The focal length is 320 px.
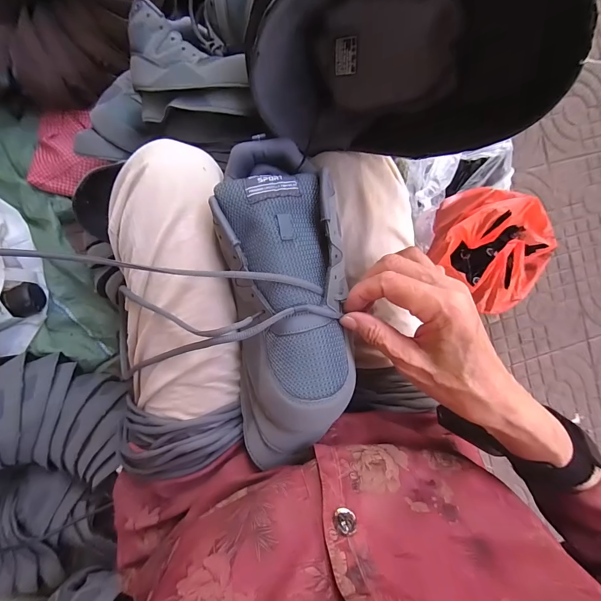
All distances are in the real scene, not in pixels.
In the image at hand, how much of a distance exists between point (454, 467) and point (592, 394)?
0.966 metres

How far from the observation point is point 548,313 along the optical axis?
2.904 ft

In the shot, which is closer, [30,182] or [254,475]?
[254,475]

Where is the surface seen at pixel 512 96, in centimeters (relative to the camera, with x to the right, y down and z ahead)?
(13.6, -13.2, 21.3)

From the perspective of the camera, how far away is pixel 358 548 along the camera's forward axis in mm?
189

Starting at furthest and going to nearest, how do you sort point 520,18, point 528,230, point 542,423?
1. point 528,230
2. point 542,423
3. point 520,18

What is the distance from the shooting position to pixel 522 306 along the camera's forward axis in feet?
2.851

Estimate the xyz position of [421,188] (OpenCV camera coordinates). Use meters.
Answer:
(0.263, -0.248, 0.716)

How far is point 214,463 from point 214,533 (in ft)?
0.287

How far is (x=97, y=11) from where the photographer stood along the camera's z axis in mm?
520

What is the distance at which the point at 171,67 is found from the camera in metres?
0.355

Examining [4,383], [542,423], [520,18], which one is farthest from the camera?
[4,383]

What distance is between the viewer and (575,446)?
23.5 cm

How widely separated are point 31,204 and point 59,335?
0.870 feet

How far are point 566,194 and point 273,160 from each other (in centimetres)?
94.8

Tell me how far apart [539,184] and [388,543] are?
39.12 inches

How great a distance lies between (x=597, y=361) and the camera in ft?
3.038

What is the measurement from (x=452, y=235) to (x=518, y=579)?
0.581 m

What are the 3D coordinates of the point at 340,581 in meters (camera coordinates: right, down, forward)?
(0.020, 0.147, 0.170)

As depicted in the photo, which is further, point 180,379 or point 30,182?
point 30,182

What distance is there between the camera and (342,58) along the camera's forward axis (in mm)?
292

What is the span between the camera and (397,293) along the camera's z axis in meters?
0.226

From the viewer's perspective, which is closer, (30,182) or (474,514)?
(474,514)
